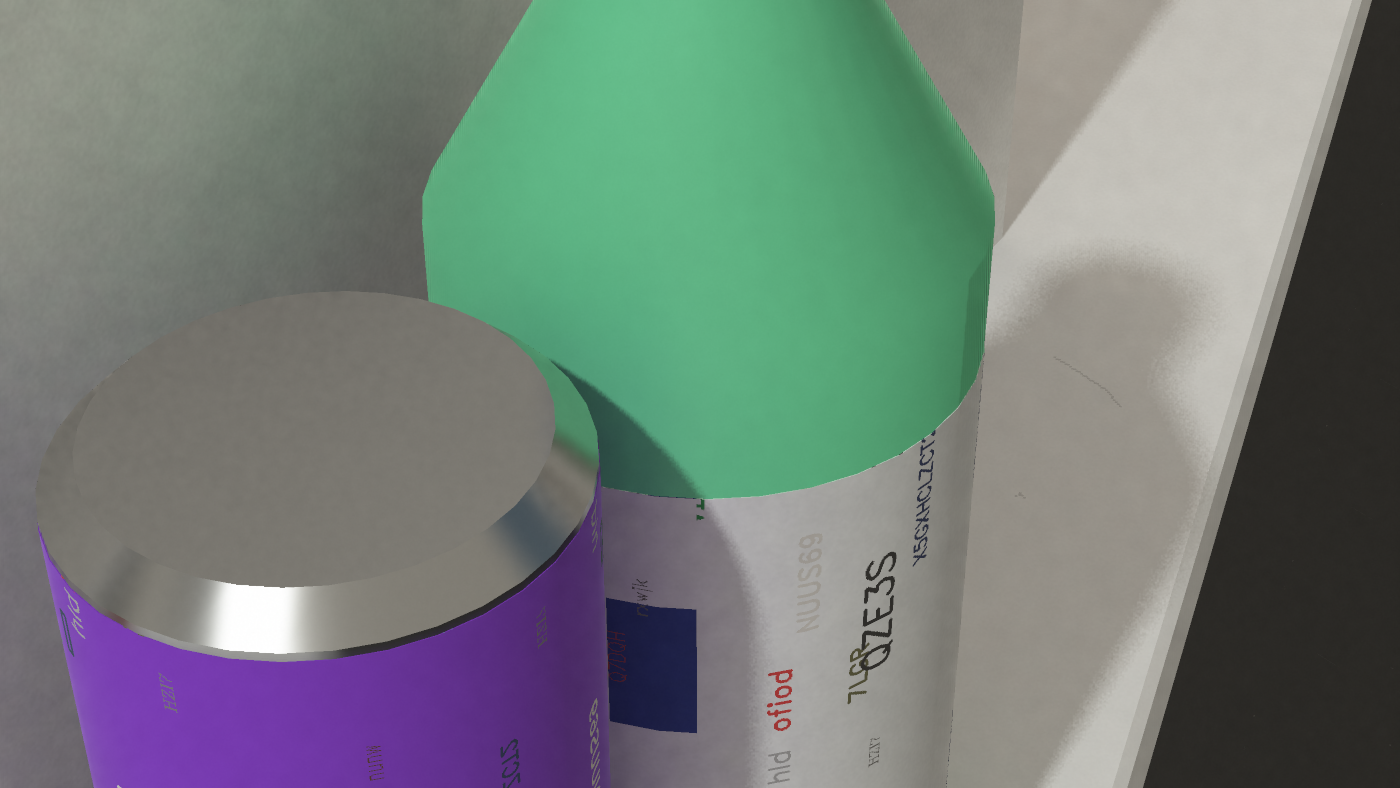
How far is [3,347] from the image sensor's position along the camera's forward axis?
0.860 ft

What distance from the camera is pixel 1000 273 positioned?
48.6 centimetres

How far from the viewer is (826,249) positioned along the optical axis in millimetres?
254

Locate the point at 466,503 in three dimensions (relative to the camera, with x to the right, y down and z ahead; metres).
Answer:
(-0.021, 0.010, 0.220)

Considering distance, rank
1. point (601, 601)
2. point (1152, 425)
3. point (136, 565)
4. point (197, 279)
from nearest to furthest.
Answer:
point (136, 565) → point (601, 601) → point (197, 279) → point (1152, 425)

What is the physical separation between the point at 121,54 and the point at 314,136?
0.121 ft

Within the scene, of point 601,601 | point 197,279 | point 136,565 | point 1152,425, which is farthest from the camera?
point 1152,425

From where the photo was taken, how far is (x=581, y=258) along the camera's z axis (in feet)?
0.836

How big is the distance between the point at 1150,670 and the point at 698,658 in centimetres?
13.9

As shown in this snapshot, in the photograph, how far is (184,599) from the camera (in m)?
0.212

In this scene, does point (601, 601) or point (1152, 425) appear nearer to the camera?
point (601, 601)

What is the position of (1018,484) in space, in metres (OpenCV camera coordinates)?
(0.057, 0.016, 0.433)

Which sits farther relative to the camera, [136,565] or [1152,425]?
[1152,425]

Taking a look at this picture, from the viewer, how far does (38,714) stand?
28.8 cm

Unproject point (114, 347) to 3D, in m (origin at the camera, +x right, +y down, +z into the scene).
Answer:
(-0.067, -0.005, 0.277)

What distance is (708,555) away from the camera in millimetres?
269

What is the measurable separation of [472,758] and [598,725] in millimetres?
23

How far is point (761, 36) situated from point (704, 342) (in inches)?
1.26

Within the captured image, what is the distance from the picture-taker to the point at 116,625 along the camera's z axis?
21.5 cm

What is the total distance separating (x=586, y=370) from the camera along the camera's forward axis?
25.7cm

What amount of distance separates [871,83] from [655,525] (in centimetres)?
5.3

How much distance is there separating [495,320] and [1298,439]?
58.36 inches

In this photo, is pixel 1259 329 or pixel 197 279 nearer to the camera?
pixel 197 279
